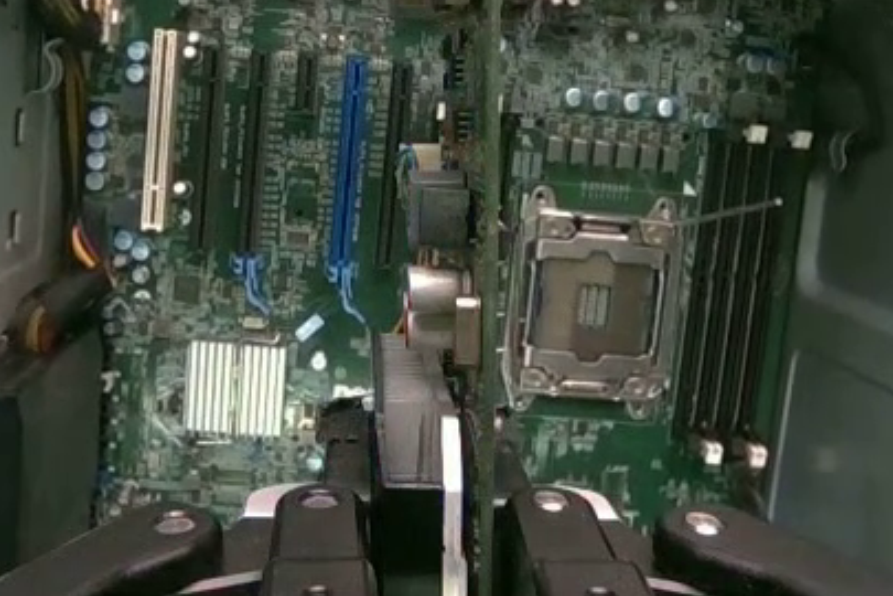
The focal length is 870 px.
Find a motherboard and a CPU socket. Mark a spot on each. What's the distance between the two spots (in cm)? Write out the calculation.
Motherboard: pixel (303, 129), depth ~ 38.3 cm
CPU socket: pixel (592, 316), depth ~ 39.2 cm
Gap in the image plane ~ 15.5 cm
Depth gap = 39.2 - 38.3 = 0.9 cm
Distance = sqrt(gap in the image plane**2 + depth gap**2) = sqrt(15.5**2 + 0.9**2) = 15.5 cm
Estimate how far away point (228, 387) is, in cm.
38.7
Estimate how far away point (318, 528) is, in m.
0.100
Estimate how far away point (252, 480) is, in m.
0.395
